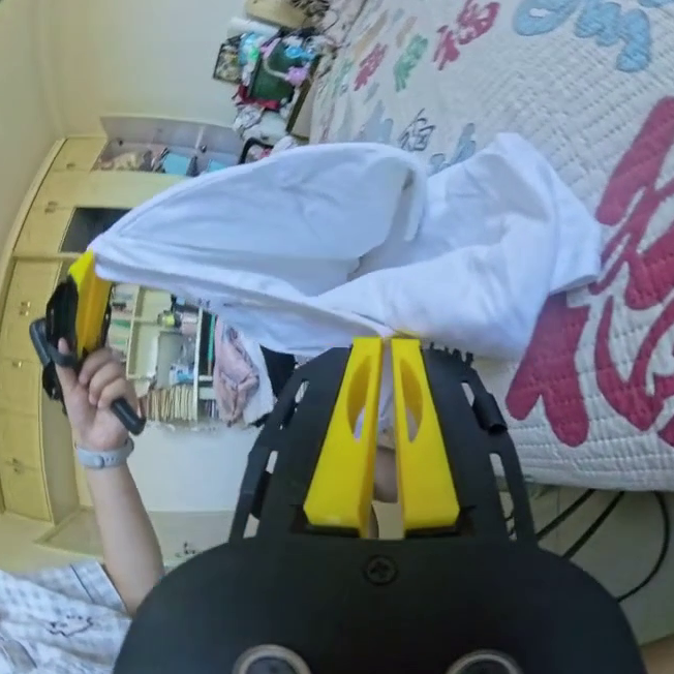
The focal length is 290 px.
3D distance between the spot at pixel (611,180) and the spot at pixel (547,114)	80 millimeters
camera range to the spot at pixel (261,122)	1818 millimeters
distance the spot at pixel (480,498) to the spot at pixel (640,284)	139 millimeters
distance from camera to the spot at pixel (547,114)	136 millimeters
closer: the spot at pixel (480,498) or the spot at pixel (611,180)	The spot at pixel (480,498)
depth reading for the spot at pixel (640,284)	92 millimeters
the spot at pixel (297,477) observed depth	68 millimeters
lens-to-spot at pixel (222,371) distance	666 millimeters
